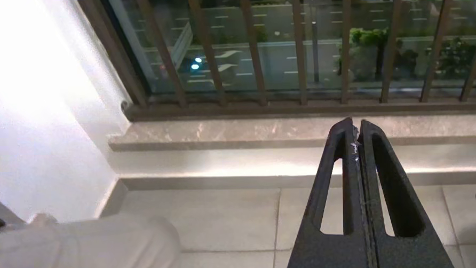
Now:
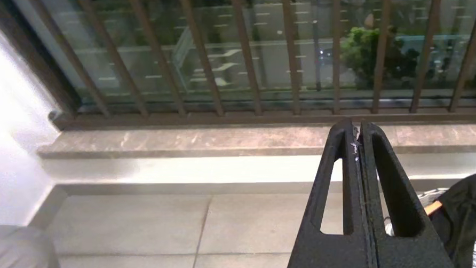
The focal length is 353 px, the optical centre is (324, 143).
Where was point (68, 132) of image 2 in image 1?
[137, 122]
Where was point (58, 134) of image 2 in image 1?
[129, 125]
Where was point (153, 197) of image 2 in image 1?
[220, 191]
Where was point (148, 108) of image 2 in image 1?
[226, 97]
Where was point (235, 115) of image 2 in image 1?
[319, 103]
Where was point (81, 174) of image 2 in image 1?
[147, 167]
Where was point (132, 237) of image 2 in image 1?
[204, 233]
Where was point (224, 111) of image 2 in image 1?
[307, 99]
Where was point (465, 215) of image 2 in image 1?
out of view
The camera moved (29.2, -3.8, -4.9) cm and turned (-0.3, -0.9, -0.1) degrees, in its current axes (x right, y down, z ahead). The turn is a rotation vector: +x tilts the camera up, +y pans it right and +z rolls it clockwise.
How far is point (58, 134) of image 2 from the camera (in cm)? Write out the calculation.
In image 1: (129, 125)
Lens distortion: small
Corrected for the turn = (129, 125) rotated by (0.3, 0.9, 0.1) degrees = (136, 123)
Shift in x = 136 - 58 = 78 px
Pixels from centre = 136 - 324 = -188 px
Depth = (focal length × move right - pixels from centre × move ahead) / shift = (353 × 29.2 - (-188) × (-4.9)) / 78 = (10307.6 - 921.2) / 78 = 9386.4 / 78 = 120.3 cm
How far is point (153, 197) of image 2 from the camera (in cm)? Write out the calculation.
In image 1: (220, 191)
Lens distortion: small
Corrected for the turn = (220, 191) rotated by (0.3, 0.9, 0.1) degrees = (226, 189)
Shift in x = 226 - 153 = 73 px
Pixels from centre = 226 - 324 = -98 px
Depth = (focal length × move right - pixels from centre × move ahead) / shift = (353 × 29.2 - (-98) × (-4.9)) / 73 = (10307.6 - 480.2) / 73 = 9827.4 / 73 = 134.6 cm
